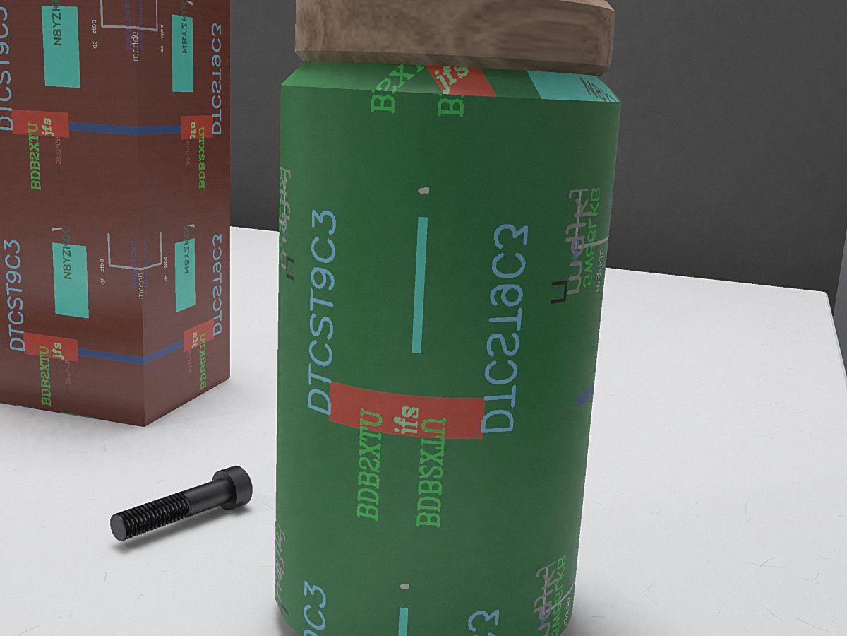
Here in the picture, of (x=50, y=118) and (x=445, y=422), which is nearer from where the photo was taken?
(x=445, y=422)

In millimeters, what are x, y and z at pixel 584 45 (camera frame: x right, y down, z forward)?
(31, -53, 183)

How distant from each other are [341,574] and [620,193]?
1.981ft

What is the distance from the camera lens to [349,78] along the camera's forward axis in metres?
0.180

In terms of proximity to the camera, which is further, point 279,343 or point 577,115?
point 279,343

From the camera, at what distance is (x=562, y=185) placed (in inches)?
7.21

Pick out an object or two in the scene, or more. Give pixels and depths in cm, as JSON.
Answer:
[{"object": "bolt", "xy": [185, 504], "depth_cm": 27.1}]

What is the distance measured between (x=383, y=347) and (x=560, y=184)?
1.84 inches

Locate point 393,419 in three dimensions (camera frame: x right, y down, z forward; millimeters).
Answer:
(-6, 20, 188)

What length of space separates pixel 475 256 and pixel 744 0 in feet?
1.992

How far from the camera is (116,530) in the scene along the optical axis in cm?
25.9

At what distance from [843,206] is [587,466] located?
0.469 metres

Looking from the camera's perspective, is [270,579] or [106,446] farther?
[106,446]

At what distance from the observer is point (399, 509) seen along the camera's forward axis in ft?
0.631

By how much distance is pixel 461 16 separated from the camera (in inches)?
6.76

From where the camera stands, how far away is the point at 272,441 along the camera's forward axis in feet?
1.122

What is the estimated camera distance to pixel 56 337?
1.153ft

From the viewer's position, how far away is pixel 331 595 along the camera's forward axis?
8.00 inches
